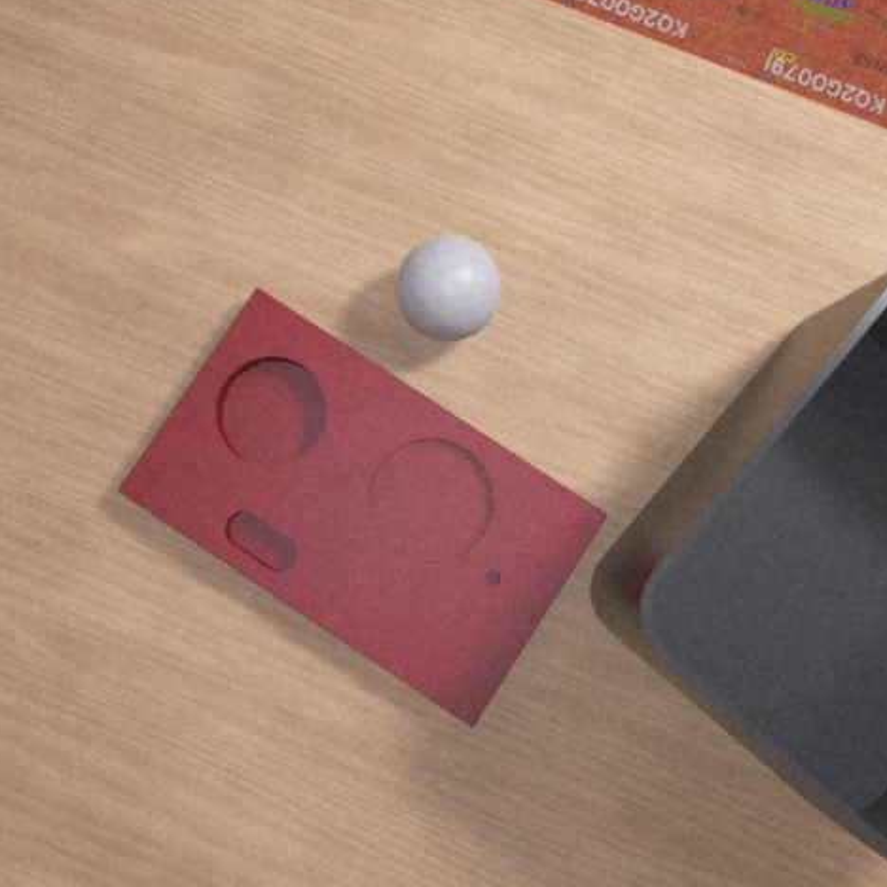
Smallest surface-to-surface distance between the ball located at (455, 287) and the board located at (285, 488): 1.9 cm
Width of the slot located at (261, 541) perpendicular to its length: 1.4 cm
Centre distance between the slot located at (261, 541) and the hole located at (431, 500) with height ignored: 6.5 cm
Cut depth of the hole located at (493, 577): 0.5 cm
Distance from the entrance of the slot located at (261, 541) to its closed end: 0.9 cm
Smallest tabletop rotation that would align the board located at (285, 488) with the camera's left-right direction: 33°
